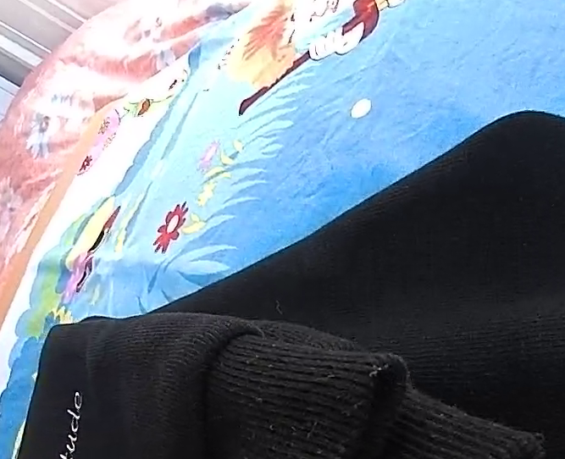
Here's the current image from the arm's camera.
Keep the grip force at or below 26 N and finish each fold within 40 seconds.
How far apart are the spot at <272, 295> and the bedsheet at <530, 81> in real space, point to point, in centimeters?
13.8

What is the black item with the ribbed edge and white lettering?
A piece of knit clothing

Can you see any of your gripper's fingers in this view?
No, none are visible

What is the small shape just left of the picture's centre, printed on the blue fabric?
A red flower

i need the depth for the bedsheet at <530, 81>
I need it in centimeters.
19.5

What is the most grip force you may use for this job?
26 N

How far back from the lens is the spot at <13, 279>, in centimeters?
65.9

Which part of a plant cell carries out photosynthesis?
The chloroplast

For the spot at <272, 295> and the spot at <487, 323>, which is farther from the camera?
spot at <272, 295>

